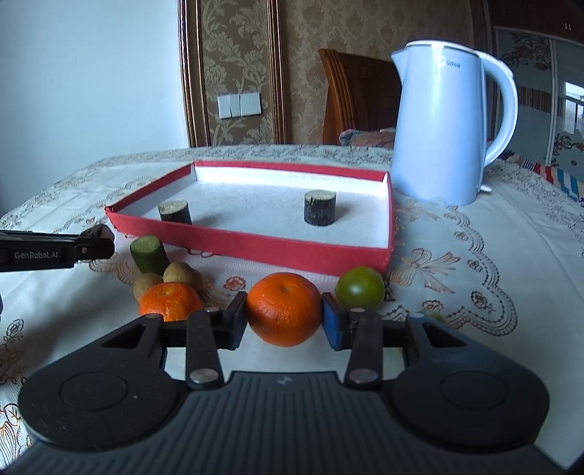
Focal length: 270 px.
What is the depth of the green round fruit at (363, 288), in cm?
18.4
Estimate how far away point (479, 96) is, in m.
0.27
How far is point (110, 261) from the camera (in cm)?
25.0
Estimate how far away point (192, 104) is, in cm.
87.8
